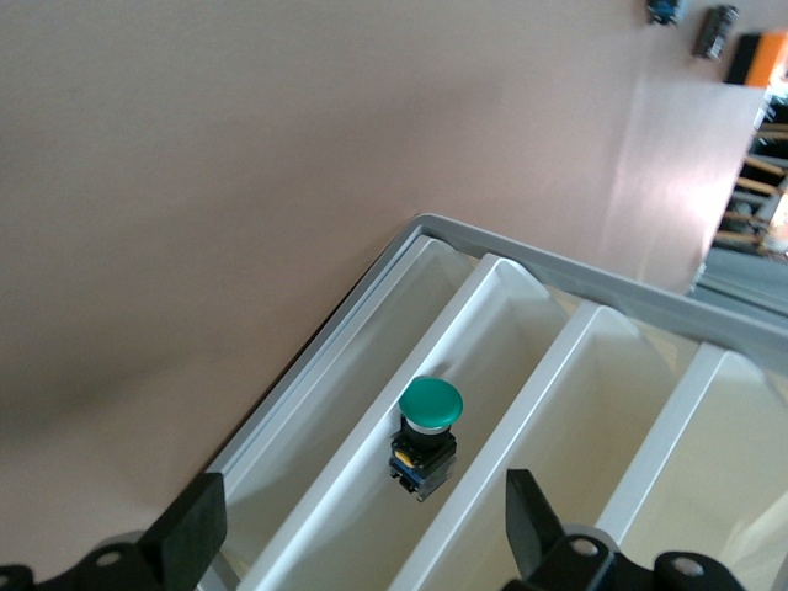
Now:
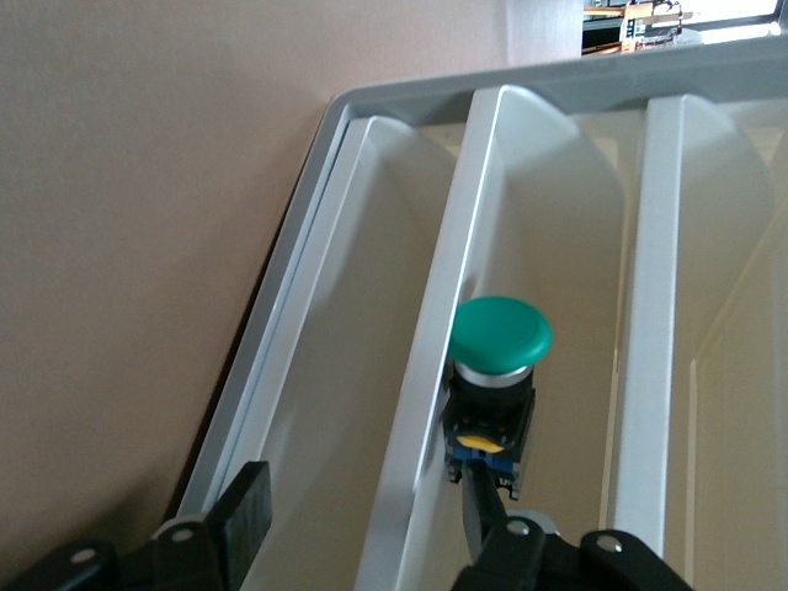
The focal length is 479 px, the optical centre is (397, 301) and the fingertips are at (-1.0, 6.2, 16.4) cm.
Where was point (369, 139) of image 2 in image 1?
[427, 250]
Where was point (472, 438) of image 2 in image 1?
[401, 454]
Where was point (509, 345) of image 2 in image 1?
[429, 411]
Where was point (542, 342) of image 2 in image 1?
[451, 417]
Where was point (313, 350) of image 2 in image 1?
[344, 366]
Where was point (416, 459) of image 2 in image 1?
[358, 446]
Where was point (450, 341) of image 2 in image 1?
[402, 394]
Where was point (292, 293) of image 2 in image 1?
[344, 330]
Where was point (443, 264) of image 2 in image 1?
[420, 350]
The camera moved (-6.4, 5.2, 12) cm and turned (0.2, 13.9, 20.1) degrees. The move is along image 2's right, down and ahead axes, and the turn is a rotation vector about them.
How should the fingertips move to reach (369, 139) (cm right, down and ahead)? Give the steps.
Match in image 1: (427, 250)
Lens distortion: small
With the camera's turn undone = (427, 250) rotated by (-0.2, -13.9, -20.1) degrees = (293, 264)
Parallax in y = 264 − 139 = 125 px
Pixels from centre = 264 − 301 = -37 px
Depth = (focal length × move down − pixels from centre × move ahead) ÷ parallax = (479 × 5.2 − (-37) × 12) ÷ 125 = (2490.8 − (-444)) ÷ 125 = 2934.8 ÷ 125 = 23.5 cm
Right of the camera = (x − centre x) × depth ÷ focal length = (369 − 397) × 23.5 ÷ 479 = -1.4 cm
Down from the camera = (y − centre y) × depth ÷ focal length = (139 − 301) × 23.5 ÷ 479 = -7.9 cm
Offset = (right, down, depth) − fingertips = (-1.4, -7.9, 23.5) − (-1.0, 6.2, 16.4) = (-0.4, -14.1, 7.1) cm
Is that point where the fingertips would close? no
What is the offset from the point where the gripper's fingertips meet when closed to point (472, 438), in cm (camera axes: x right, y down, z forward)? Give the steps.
Match in image 1: (401, 454)
Lens distortion: small
With the camera's turn undone = (401, 454) rotated by (-0.2, -13.9, -20.1) degrees = (339, 468)
Parallax in x = 339 − 472 = -133 px
Pixels from centre = 339 − 397 = -58 px
Depth = (focal length × move right − pixels from centre × move ahead) ÷ parallax = (479 × (-6.4) − (-58) × 12) ÷ (-133) = (-3065.6 − (-696)) ÷ (-133) = -2369.6 ÷ (-133) = 17.8 cm
Right of the camera = (x − centre x) × depth ÷ focal length = (472 − 397) × 17.8 ÷ 479 = 2.8 cm
Down from the camera = (y − centre y) × depth ÷ focal length = (438 − 301) × 17.8 ÷ 479 = 5.1 cm
Offset = (right, down, depth) − fingertips = (2.8, 5.1, 17.8) − (-1.0, 6.2, 16.4) = (3.8, -1.1, 1.4) cm
Is that point where the fingertips would close? maybe
